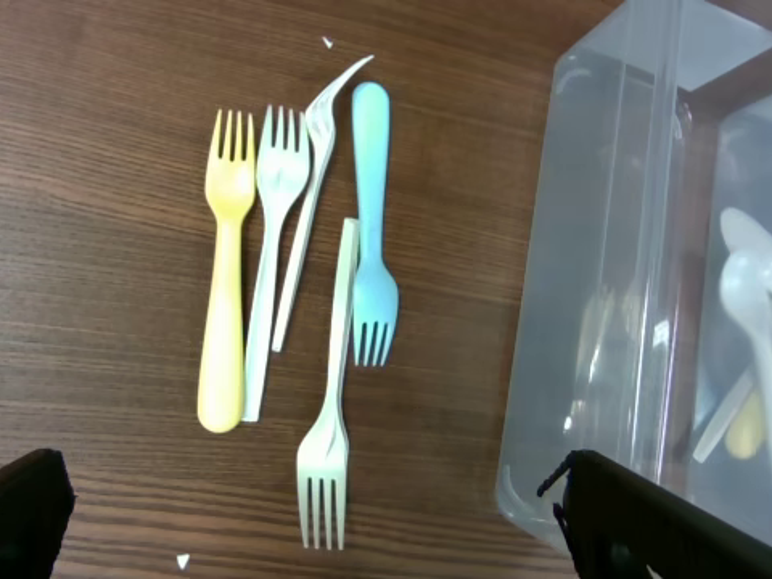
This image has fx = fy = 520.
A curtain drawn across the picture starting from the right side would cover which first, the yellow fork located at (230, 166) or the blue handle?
The blue handle

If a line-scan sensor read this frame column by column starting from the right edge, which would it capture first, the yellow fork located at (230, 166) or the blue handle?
The blue handle

